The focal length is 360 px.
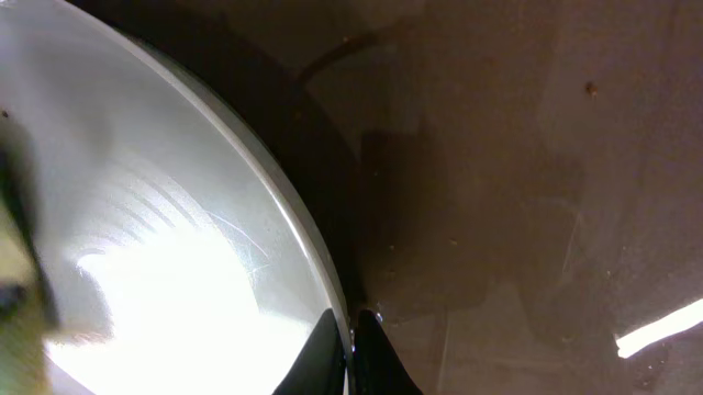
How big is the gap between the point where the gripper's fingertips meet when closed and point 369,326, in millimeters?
16

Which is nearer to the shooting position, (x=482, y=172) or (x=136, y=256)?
(x=482, y=172)

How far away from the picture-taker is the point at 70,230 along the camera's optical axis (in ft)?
0.398

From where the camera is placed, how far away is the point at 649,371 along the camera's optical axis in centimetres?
8.7

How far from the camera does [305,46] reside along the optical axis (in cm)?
8.1

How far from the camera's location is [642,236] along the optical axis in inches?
3.00

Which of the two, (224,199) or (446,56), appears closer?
(446,56)

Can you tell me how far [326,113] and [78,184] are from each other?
8.6cm

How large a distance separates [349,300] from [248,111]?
59 millimetres

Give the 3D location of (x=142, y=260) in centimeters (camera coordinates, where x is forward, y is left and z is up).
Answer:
(11.7, 6.8, -2.1)

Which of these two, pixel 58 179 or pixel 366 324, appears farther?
pixel 58 179

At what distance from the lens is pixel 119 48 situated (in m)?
0.090

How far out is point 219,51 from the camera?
0.086 meters

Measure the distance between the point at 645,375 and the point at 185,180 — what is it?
0.426ft

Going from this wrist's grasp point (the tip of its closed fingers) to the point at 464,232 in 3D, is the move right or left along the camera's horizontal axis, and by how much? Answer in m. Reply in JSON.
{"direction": "right", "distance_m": 0.028}

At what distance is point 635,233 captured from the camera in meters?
0.076

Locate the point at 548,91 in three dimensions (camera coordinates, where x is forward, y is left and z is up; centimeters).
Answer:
(7.1, -4.0, 2.1)

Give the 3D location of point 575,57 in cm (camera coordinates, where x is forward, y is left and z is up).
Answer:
(6.8, -4.3, 2.7)

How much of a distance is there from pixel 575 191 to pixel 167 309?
127mm

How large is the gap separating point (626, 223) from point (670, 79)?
0.029 meters

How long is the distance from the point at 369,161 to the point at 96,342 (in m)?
0.134

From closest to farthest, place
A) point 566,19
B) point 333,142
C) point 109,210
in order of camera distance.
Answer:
point 566,19
point 333,142
point 109,210

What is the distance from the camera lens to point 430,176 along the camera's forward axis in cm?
8.4

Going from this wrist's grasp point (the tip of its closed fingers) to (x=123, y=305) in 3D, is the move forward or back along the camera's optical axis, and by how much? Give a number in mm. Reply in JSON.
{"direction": "forward", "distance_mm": 32}

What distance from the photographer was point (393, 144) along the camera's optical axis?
83 mm

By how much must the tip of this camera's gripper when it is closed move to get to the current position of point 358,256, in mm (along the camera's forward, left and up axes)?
(2, -3, 18)

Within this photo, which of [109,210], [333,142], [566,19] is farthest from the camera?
[109,210]
